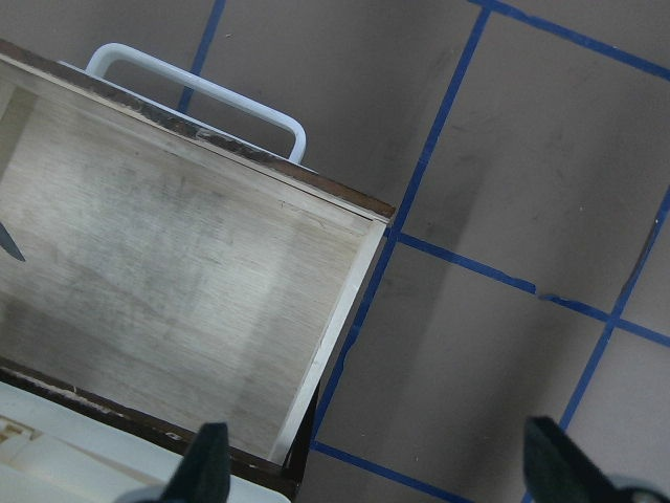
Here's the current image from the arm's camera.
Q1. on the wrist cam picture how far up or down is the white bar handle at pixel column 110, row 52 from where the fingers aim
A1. In the gripper's frame, the white bar handle at pixel column 110, row 52's up/down displacement from the approach line is 18.0 centimetres up.

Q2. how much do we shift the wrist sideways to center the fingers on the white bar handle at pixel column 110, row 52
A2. The sideways correction needed to align the end effector with the white bar handle at pixel column 110, row 52 is 17.5 centimetres to the left.

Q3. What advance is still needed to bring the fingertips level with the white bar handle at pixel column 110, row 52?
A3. The forward offset of the white bar handle at pixel column 110, row 52 from the gripper's fingertips along the tool axis is 20.3 centimetres.

